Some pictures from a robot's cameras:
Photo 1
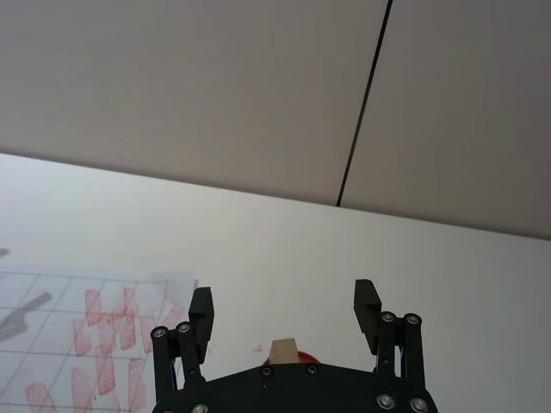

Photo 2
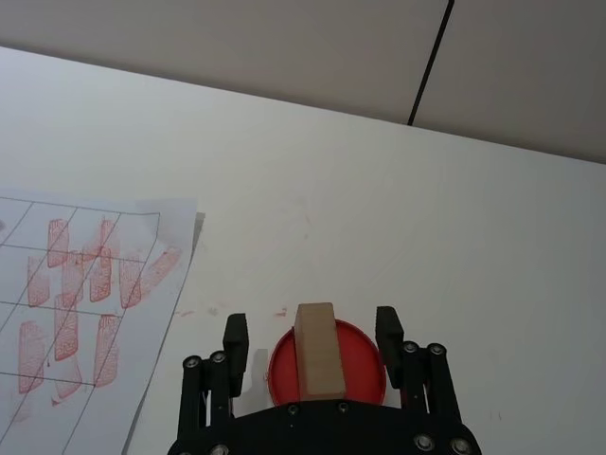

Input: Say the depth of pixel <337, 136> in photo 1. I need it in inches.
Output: 17.0
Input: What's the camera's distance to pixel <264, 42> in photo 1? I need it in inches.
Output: 14.9
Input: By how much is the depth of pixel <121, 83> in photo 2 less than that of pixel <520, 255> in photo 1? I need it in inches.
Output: 2.4
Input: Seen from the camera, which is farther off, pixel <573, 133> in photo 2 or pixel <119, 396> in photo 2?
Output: pixel <573, 133> in photo 2
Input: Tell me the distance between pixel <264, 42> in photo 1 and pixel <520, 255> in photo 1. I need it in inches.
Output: 15.9
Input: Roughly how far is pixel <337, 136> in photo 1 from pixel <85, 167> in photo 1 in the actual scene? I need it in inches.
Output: 13.7
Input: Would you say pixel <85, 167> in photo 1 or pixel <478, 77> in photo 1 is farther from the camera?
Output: pixel <85, 167> in photo 1
